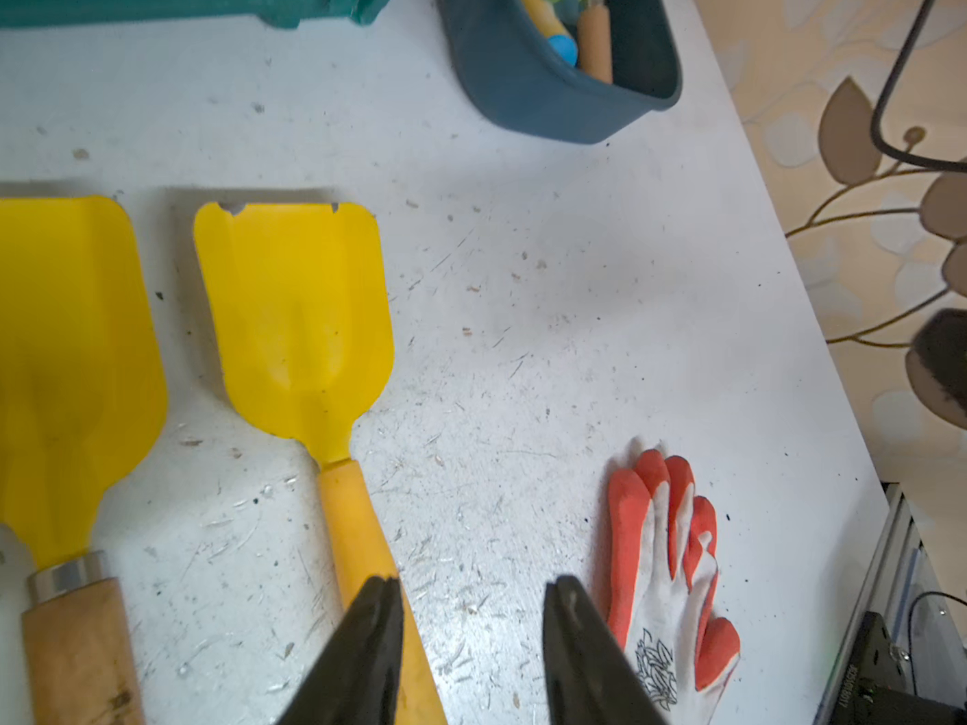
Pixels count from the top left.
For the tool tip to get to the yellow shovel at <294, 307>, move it 7.2 cm to the left, 1.5 cm up and 10.8 cm forward.
